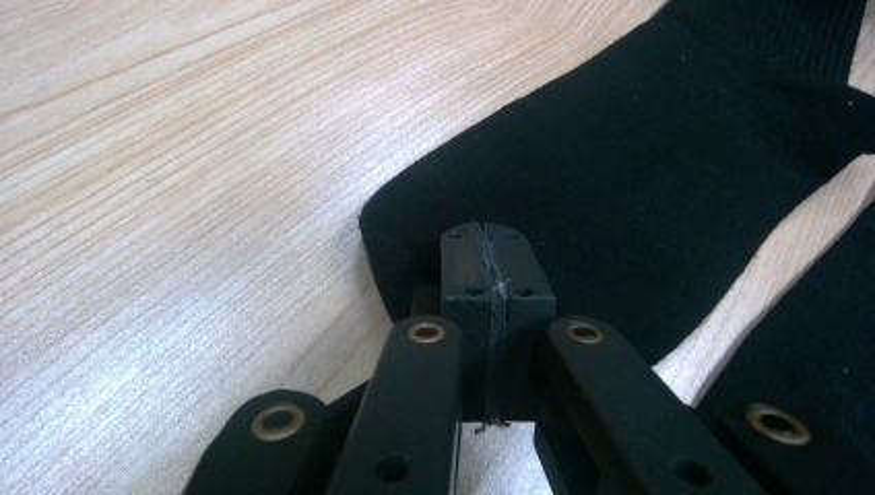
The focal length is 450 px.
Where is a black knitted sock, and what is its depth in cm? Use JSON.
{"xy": [644, 166], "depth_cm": 13.8}
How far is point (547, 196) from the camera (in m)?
0.127
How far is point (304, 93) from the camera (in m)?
0.130
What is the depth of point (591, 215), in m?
0.127
